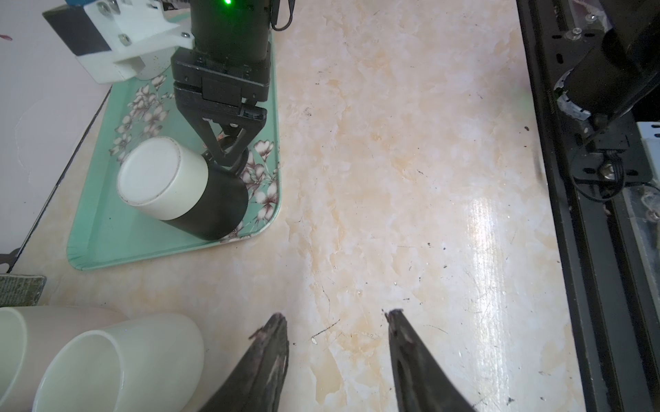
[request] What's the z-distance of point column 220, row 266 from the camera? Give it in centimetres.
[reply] ~28.3 cm
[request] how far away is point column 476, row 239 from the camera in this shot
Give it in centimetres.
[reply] ~24.5 cm
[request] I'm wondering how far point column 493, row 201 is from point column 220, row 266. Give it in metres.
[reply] ~0.327 m
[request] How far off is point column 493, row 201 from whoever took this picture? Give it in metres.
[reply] ~0.255 m
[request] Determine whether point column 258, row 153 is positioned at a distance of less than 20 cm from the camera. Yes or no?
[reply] no
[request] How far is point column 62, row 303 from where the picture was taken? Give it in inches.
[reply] ~12.0 in
